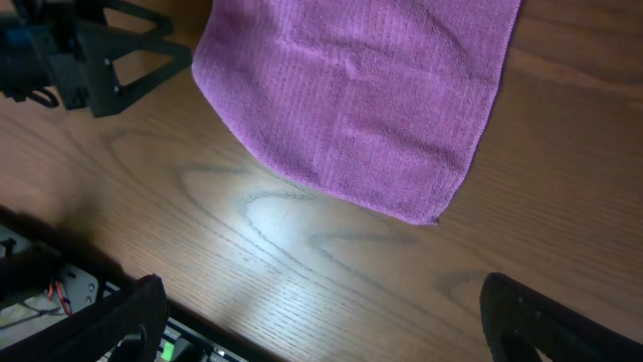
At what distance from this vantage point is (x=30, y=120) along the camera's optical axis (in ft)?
1.499

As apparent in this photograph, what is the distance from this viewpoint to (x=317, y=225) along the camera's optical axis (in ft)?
1.177

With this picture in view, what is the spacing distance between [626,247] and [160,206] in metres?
0.490

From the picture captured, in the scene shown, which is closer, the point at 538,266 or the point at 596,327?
the point at 596,327

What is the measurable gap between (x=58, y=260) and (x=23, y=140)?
0.609 ft

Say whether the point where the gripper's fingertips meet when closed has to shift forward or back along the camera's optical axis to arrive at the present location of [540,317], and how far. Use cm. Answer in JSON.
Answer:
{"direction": "back", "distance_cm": 2.5}

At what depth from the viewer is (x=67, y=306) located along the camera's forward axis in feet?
1.400

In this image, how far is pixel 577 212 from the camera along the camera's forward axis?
29.1 cm

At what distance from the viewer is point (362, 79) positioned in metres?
0.329

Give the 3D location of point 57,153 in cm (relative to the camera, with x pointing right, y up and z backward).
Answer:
(-36.4, 3.6, -45.0)

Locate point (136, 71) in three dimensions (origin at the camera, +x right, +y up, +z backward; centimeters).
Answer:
(-22.5, 13.2, -39.8)

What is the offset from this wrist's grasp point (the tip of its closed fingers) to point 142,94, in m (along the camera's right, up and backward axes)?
(-0.144, 0.104, -0.169)

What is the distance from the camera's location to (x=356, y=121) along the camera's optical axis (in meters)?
0.333

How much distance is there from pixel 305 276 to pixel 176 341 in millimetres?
188

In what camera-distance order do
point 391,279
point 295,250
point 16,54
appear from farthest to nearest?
point 295,250 → point 391,279 → point 16,54

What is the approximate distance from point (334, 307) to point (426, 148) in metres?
0.199

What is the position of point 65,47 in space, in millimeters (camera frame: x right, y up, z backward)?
(-180, 94, -229)

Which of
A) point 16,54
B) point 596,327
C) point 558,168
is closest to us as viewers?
point 596,327

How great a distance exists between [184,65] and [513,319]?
283 millimetres

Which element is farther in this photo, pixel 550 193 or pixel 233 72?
pixel 233 72

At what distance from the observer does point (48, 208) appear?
466mm

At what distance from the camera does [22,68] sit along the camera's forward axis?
0.780 feet

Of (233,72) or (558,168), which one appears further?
(233,72)

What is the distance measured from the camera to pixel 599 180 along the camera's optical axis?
28.4 cm

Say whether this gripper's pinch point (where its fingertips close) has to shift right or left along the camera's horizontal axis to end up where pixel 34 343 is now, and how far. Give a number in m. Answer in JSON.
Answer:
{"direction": "left", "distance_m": 0.052}

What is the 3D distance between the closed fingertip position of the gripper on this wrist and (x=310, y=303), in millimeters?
296

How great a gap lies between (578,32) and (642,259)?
0.205 metres
